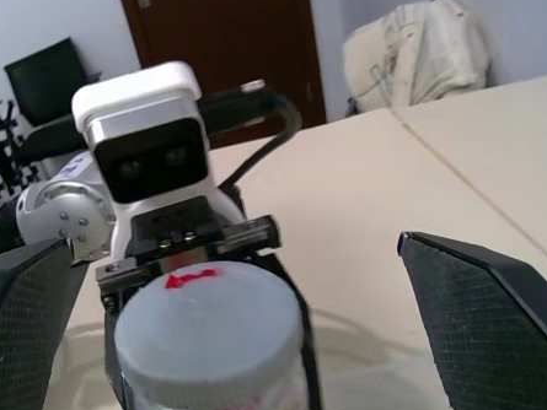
The lid at <209, 333> width, in centimetres? A rough figure will do.

roughly 4 centimetres

Range to the lid at <209, 333>, in centimetres? A rough figure will do.

About 11 centimetres from the camera.

